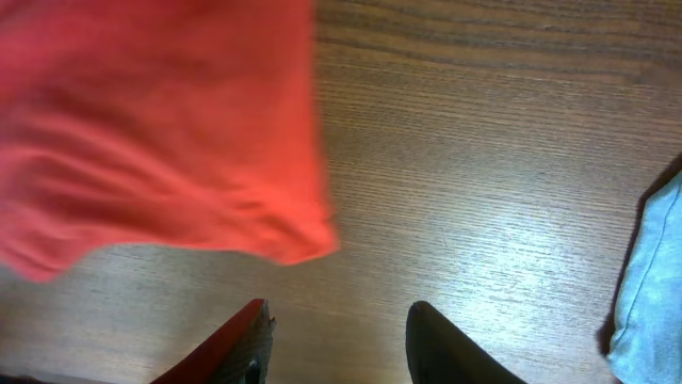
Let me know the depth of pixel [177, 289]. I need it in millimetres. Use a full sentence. From where the picture was taken, pixel [177, 289] is about 265 mm away.
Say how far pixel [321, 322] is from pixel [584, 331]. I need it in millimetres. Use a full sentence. Measured in 3D, the distance from pixel [321, 322] to pixel [584, 331] is 185 mm.
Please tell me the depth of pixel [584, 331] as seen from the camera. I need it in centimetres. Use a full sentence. The z-distance from the camera to pixel [584, 331] is 23.6 cm.
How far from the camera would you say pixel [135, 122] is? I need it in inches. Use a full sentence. Pixel [135, 122] lies at roughly 8.5 in from the camera.
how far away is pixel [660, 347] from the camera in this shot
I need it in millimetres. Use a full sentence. The distance between the lens and pixel [660, 347] is 218 mm.
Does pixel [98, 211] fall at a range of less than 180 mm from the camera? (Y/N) N
